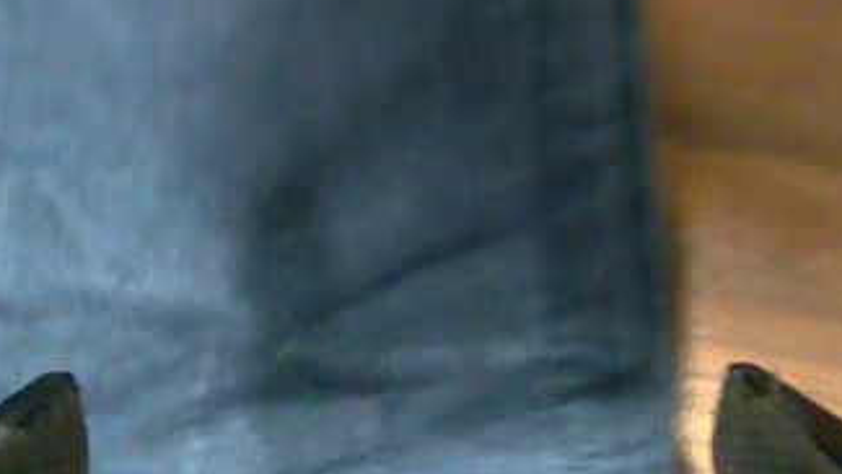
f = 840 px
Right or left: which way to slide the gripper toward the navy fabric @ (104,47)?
Left.
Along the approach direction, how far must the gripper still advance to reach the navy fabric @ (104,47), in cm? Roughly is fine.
Approximately 6cm.
